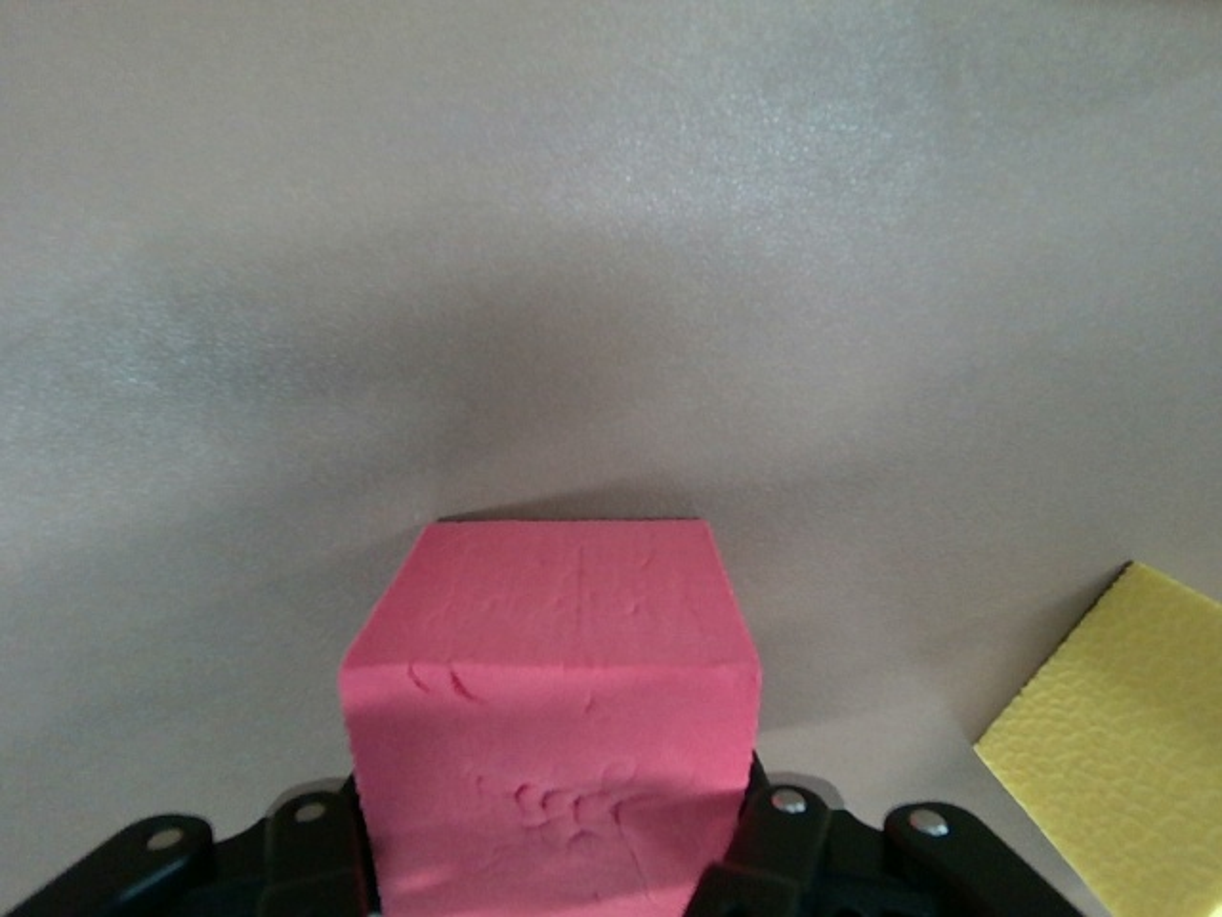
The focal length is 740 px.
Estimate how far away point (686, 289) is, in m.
0.15
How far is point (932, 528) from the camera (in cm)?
16.9
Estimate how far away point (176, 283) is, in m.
0.15
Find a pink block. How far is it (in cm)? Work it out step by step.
Location: (548, 679)
Endpoints: (346, 719), (757, 719)
Apparent span = 757 - 346 = 411 px
True span ≈ 6.0 cm
Distance = focal length × true span / apparent span = 740 × 6.0 / 411 = 10.8 cm
